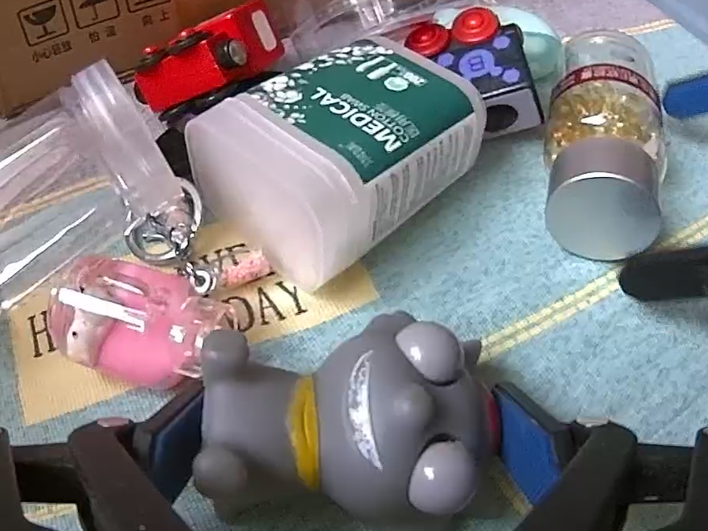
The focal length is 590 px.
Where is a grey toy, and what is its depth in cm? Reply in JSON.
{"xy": [393, 430], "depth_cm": 11.4}
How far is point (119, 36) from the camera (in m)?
0.236
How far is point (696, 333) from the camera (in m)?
0.174
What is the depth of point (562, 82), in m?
0.206
